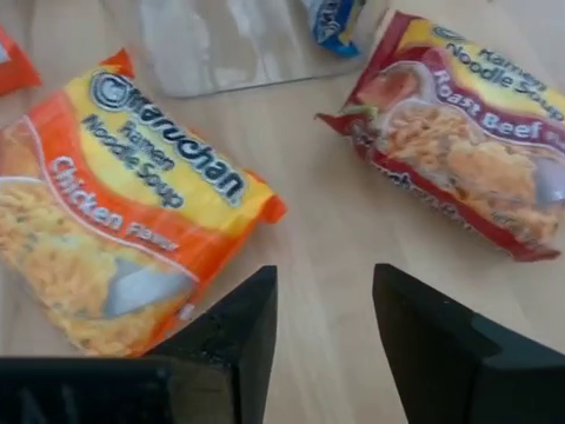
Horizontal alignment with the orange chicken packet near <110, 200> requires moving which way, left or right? For the orange chicken packet near <110, 200>, it's left.
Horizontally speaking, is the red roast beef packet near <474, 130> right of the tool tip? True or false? True
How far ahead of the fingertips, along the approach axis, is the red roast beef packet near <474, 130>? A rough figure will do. Approx. 3 inches.
